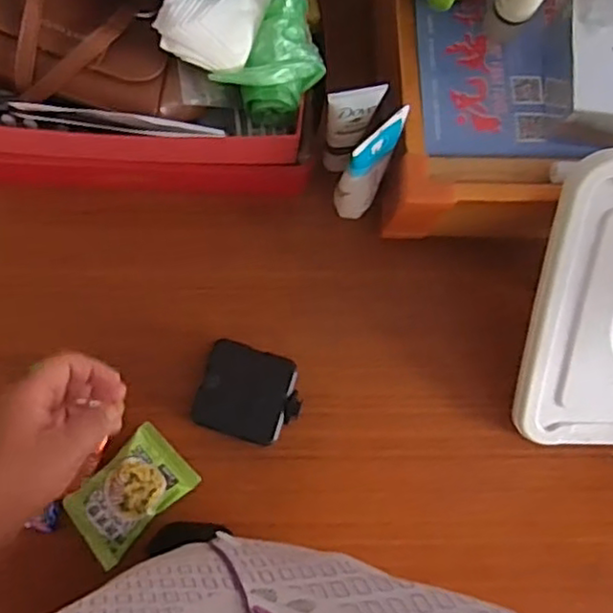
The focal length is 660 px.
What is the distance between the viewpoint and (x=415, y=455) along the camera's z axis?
567 millimetres

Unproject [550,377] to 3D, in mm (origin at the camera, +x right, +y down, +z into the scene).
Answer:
(190, 54, 534)

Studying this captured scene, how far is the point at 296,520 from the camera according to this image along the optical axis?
0.540 m

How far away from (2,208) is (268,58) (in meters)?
0.279

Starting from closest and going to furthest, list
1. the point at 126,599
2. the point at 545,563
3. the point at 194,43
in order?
the point at 126,599
the point at 194,43
the point at 545,563

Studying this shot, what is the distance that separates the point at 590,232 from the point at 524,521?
0.245 metres

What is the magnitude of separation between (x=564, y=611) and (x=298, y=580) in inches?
12.45

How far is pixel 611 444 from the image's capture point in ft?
1.873

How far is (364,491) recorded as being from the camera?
558mm

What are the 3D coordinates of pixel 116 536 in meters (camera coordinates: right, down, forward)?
(-0.149, 0.177, 0.517)

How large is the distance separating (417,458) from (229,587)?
270mm

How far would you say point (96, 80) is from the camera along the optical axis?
0.459m

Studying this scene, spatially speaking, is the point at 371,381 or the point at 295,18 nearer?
the point at 295,18

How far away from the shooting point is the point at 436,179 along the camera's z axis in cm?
49.4

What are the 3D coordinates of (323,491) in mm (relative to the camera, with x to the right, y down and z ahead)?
(12, 149, 551)

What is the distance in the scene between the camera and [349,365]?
583 mm

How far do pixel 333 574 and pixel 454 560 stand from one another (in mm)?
241

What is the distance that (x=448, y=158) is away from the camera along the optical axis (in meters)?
0.504

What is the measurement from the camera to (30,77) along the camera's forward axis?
0.457m

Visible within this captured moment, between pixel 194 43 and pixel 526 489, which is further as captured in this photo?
pixel 526 489

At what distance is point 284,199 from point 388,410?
0.681 feet

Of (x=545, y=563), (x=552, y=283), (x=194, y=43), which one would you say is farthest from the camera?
(x=545, y=563)

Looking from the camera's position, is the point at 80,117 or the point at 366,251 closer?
the point at 80,117
